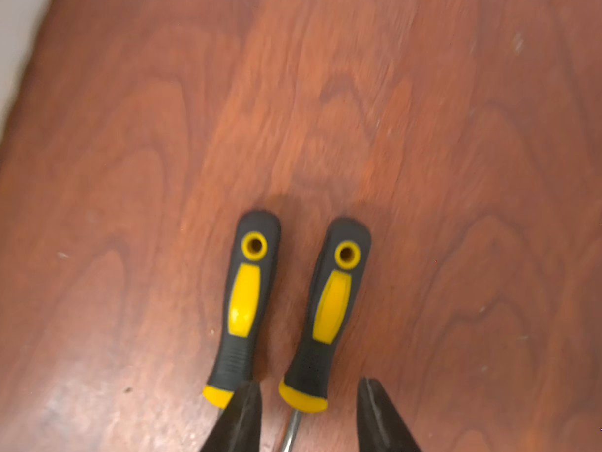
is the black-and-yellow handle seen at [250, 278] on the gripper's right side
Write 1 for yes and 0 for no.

0

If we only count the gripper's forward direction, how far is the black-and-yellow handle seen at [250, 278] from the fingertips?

2.5 centimetres.

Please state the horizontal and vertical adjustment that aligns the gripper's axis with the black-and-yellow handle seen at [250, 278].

Left 2.2 centimetres and up 2.3 centimetres.

